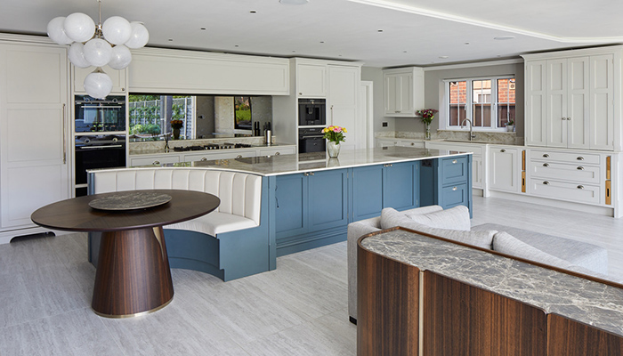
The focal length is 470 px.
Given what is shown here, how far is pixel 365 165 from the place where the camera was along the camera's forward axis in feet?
16.3

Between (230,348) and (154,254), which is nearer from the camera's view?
(230,348)

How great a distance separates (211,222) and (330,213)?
4.77ft

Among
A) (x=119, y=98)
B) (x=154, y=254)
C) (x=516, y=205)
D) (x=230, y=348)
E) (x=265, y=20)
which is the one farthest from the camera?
(x=516, y=205)

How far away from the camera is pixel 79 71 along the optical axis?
17.1ft

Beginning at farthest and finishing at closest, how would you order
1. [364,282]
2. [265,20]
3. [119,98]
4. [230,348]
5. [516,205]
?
[516,205], [119,98], [265,20], [230,348], [364,282]

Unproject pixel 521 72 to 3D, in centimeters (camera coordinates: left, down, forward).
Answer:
(-334, -168, 744)

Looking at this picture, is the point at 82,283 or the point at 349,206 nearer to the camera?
the point at 82,283

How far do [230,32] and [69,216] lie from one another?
294 cm

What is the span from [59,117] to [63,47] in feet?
2.50

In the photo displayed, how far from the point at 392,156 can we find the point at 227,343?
341 centimetres

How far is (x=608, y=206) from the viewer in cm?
610

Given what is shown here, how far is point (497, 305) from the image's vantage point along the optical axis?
1.64 m

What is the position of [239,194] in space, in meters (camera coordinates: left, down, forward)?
(0.62, 0.14, 4.02)

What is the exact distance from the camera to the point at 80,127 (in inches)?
208

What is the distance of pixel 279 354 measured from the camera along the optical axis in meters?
2.61

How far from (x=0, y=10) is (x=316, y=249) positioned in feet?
11.5

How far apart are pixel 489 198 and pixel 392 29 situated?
3.70 metres

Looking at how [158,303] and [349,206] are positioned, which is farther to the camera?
[349,206]

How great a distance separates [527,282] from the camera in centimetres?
174

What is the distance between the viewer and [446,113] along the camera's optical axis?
8.77 meters

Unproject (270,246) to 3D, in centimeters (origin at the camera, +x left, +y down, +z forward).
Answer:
(36, 59, 403)

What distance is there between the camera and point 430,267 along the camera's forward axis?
1927mm
